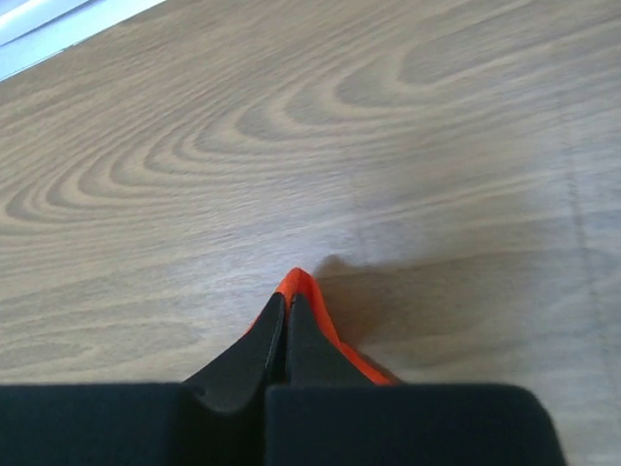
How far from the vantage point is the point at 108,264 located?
0.686ft

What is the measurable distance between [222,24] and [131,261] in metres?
0.11

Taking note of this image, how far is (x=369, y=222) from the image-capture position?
166mm

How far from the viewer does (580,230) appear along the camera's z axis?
5.60 inches

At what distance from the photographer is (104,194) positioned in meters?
0.21

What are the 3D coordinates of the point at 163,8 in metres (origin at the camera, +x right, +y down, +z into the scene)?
(-0.061, -0.093, 0.192)

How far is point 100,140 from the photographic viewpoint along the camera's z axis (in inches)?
8.17

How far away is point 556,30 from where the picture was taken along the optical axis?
5.59 inches

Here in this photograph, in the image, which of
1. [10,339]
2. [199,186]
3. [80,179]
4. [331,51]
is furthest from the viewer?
[10,339]

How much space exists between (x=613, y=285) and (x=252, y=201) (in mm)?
125

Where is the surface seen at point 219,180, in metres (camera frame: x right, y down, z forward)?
(-0.036, -0.021, 0.186)

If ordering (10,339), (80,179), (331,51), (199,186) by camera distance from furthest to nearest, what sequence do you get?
(10,339), (80,179), (199,186), (331,51)

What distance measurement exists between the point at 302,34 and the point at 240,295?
0.10 meters

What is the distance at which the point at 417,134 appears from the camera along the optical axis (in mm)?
158

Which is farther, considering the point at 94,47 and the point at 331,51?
the point at 94,47

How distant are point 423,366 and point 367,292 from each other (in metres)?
0.03

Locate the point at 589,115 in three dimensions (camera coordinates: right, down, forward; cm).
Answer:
(8.5, -3.6, 14.0)

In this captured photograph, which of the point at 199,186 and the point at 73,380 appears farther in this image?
the point at 73,380

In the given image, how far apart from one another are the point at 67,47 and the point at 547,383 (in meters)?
0.24

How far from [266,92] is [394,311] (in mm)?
95

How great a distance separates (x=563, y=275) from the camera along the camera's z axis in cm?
14.4

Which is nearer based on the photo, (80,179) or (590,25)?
(590,25)

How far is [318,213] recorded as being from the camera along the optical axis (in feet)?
0.56
